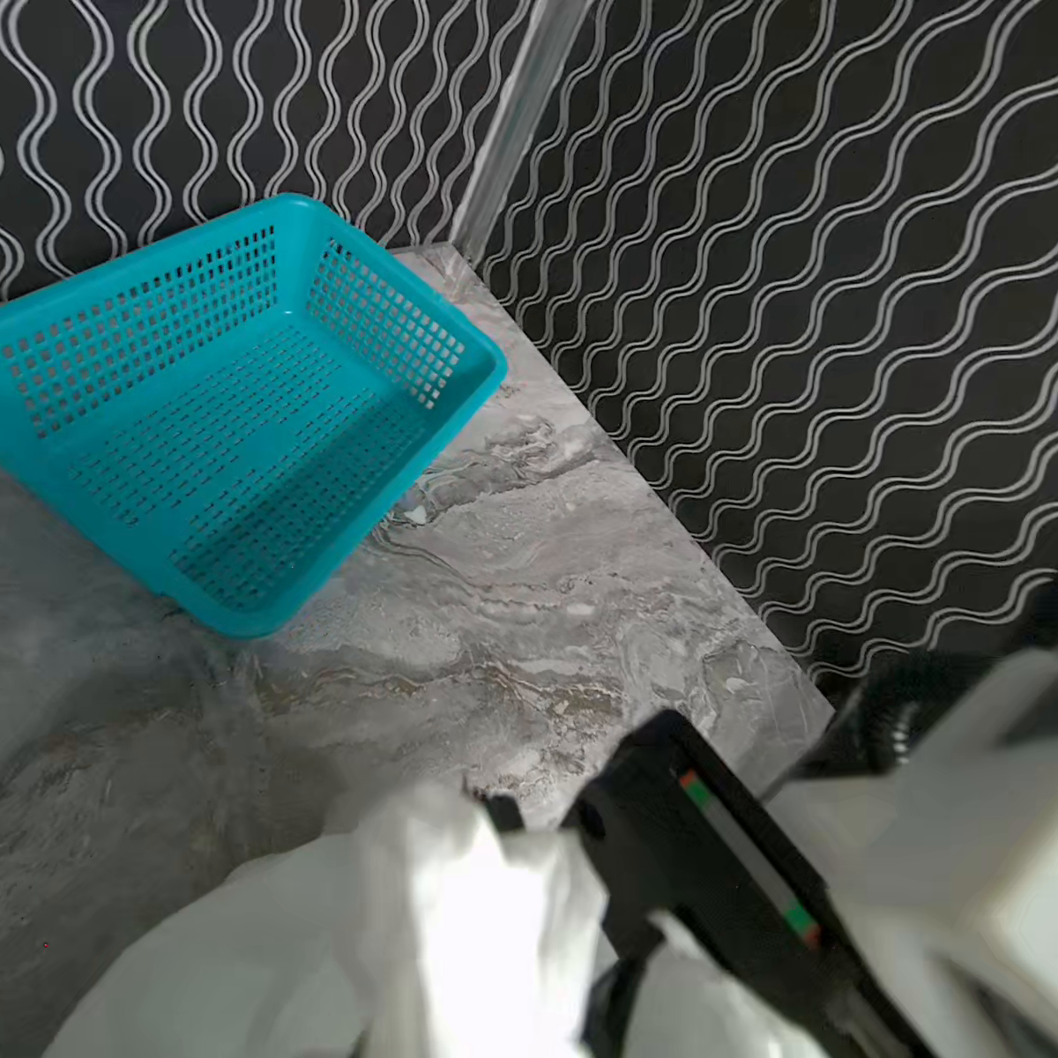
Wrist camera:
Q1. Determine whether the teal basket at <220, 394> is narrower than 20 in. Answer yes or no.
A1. Yes.

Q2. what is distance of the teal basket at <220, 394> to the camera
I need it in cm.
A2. 52.9

